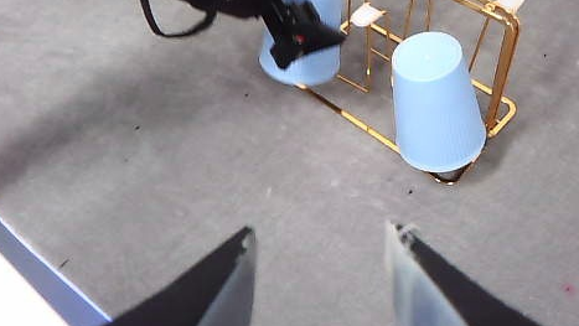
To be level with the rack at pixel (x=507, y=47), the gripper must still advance 333 mm.
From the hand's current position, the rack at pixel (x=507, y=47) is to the right.
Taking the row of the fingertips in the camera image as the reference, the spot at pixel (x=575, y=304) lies below it.
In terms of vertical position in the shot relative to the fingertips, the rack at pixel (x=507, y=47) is further up.
